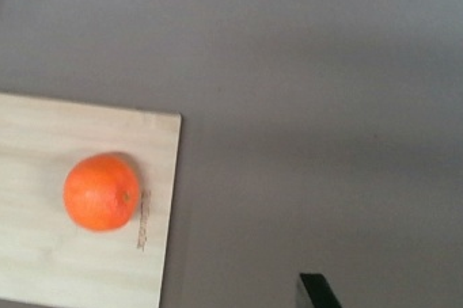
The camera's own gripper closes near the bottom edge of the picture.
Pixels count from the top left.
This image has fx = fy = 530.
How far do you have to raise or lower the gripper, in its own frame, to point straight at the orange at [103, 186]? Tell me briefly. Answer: The gripper should go 4.3 centimetres down.
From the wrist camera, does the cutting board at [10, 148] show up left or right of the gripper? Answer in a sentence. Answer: To center on the cutting board at [10, 148], the arm must translate left.
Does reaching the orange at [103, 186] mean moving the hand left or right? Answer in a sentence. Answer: Relative to the end effector, the orange at [103, 186] falls on the left.
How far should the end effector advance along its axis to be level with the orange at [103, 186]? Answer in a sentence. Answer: Only counting the approach direction, the orange at [103, 186] is forward of the fingertip plane by 32.1 centimetres.
